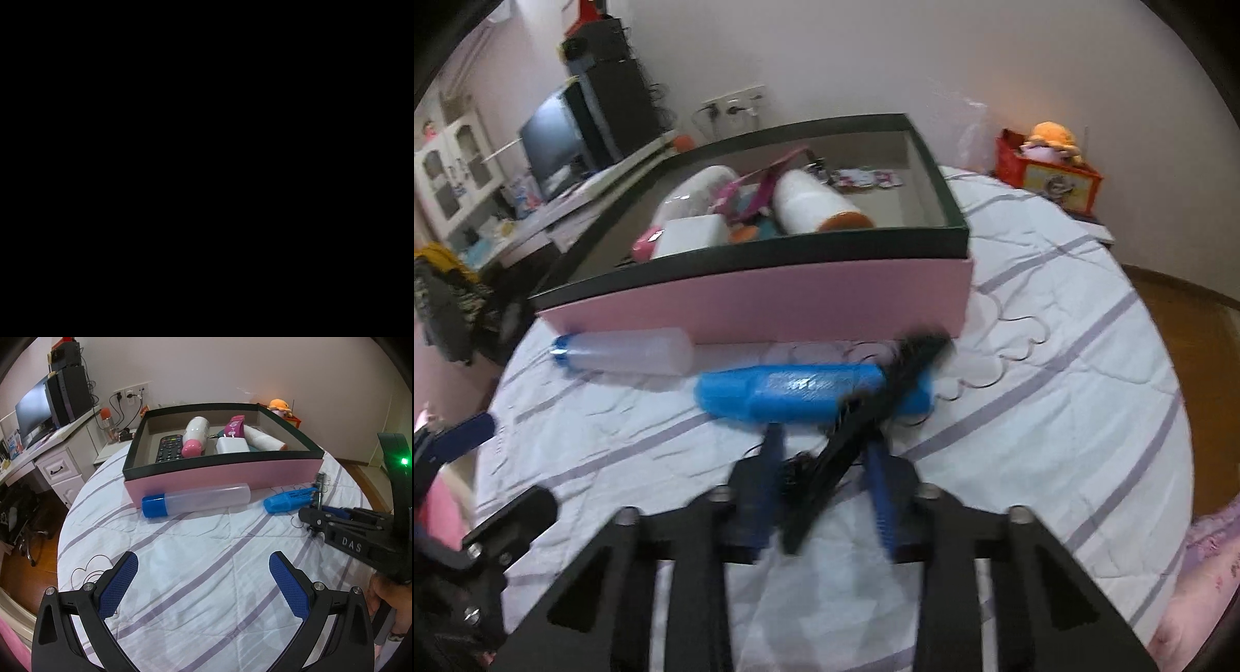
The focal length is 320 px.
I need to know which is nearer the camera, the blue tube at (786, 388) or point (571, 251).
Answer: the blue tube at (786, 388)
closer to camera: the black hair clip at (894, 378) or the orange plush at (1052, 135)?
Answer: the black hair clip
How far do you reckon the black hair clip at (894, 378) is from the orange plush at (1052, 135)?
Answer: 105.2 centimeters
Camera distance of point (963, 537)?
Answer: 6.0 centimeters
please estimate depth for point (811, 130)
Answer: 26.1 centimeters
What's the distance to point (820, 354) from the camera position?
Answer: 15.3 centimeters
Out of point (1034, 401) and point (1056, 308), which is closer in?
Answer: point (1034, 401)
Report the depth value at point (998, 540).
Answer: 6.2 centimeters
